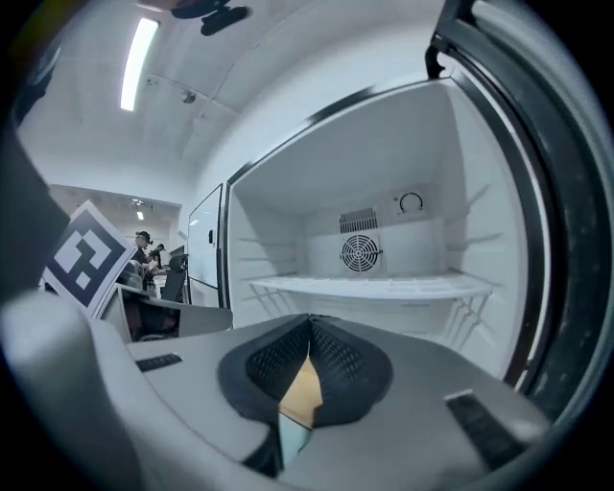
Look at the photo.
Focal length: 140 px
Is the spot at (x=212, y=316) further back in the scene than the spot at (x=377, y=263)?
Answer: No
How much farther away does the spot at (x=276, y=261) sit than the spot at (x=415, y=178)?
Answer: 121 mm farther.
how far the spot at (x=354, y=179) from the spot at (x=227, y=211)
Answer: I get 244 mm.
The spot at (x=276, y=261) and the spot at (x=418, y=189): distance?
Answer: 333 mm or so.
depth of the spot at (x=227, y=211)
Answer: It's 259 mm away.
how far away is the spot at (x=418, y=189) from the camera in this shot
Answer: Around 222 mm.
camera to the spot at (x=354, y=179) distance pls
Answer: It's roughly 234 mm from the lens.
